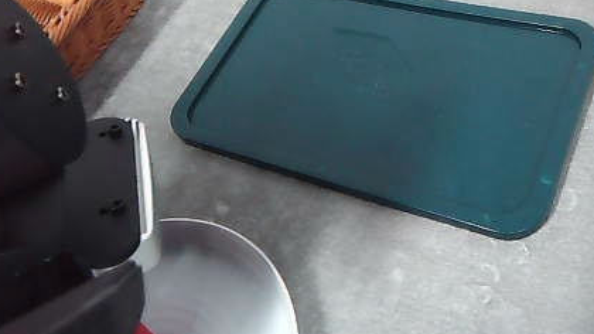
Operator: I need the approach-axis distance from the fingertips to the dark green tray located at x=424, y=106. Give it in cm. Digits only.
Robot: 28.6
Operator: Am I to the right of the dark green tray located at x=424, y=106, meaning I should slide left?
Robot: No.
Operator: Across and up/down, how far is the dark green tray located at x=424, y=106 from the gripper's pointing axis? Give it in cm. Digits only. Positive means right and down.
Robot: (3.0, 6.5)
